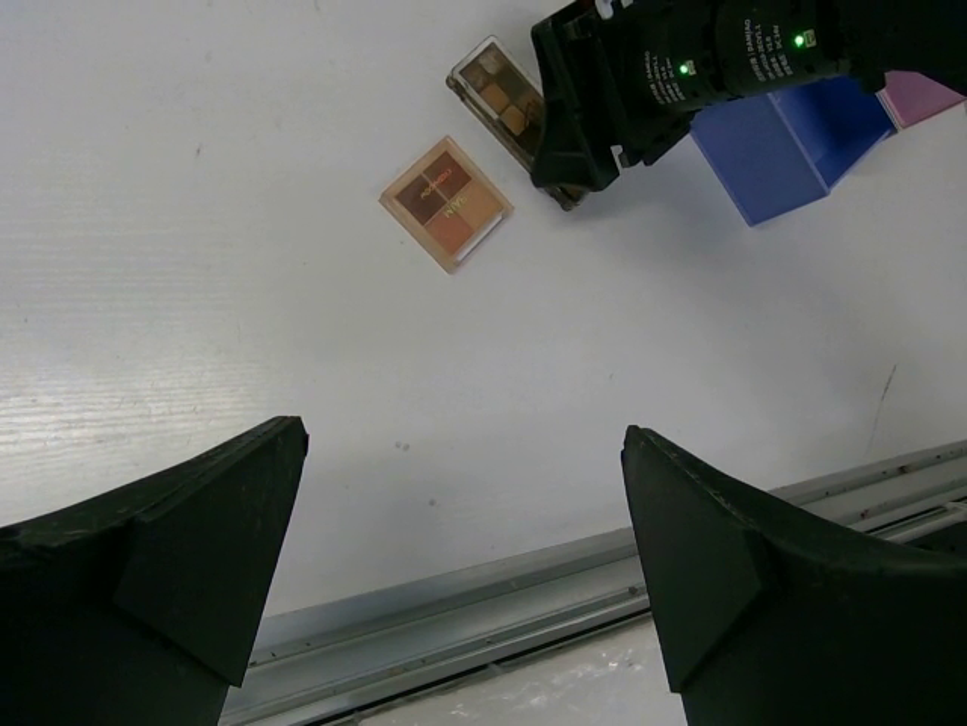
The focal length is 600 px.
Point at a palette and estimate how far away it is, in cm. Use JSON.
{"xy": [444, 200], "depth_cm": 39.5}
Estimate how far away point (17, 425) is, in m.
0.29
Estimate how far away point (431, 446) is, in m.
0.38
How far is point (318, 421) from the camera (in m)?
0.35
